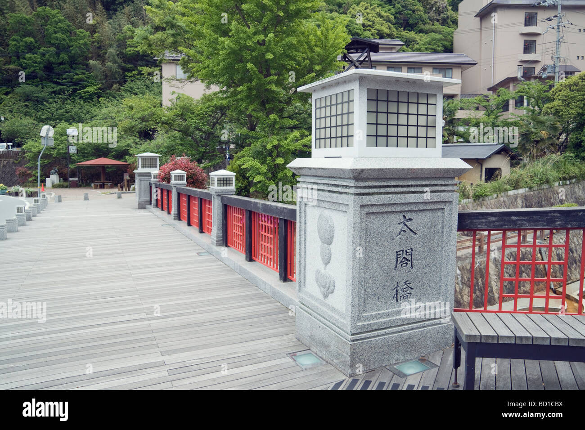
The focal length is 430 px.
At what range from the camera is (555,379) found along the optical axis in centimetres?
355

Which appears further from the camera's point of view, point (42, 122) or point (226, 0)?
point (42, 122)

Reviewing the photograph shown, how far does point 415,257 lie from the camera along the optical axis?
388 centimetres

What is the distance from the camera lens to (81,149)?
39562 mm

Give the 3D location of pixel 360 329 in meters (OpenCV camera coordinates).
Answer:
(0.58, 0.98, 3.68)

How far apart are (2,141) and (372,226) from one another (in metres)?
55.0

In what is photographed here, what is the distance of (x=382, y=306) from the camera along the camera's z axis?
3.77 meters

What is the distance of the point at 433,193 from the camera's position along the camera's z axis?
12.7 ft

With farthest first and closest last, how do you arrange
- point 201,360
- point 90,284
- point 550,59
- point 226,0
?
point 550,59, point 226,0, point 90,284, point 201,360

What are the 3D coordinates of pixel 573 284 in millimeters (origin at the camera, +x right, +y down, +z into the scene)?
(11069, 2743, 16969)

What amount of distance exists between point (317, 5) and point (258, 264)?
1421cm

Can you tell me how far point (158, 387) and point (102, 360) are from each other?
902 mm

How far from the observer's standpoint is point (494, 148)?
82.8ft

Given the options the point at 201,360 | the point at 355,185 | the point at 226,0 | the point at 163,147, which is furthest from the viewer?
the point at 163,147

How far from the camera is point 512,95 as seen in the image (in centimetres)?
3098

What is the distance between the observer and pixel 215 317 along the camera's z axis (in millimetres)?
5352

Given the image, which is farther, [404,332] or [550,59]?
[550,59]

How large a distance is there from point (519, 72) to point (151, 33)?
31.0 m

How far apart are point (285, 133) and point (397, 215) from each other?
15227 mm

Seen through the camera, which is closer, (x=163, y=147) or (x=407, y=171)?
(x=407, y=171)

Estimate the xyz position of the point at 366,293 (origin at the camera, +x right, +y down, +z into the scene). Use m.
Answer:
(0.64, 0.67, 3.68)

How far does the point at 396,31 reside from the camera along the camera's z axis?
51.2m

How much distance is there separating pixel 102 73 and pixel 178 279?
53.4 metres
